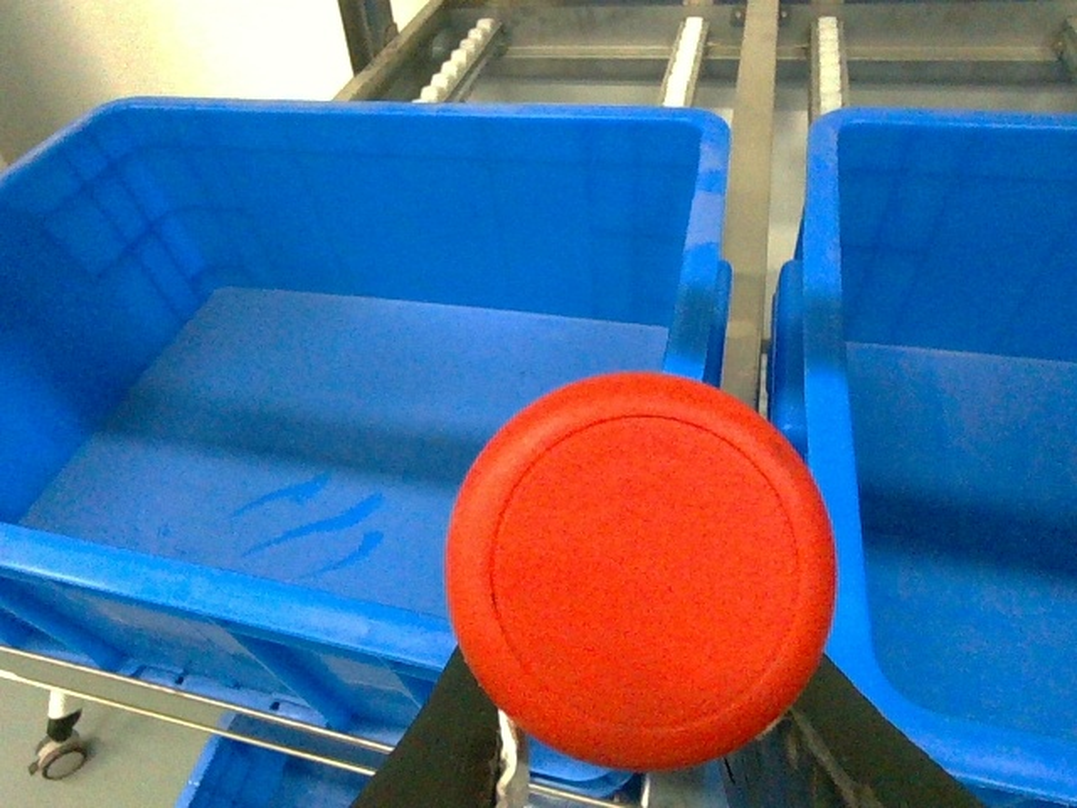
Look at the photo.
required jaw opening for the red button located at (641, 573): 3 cm.
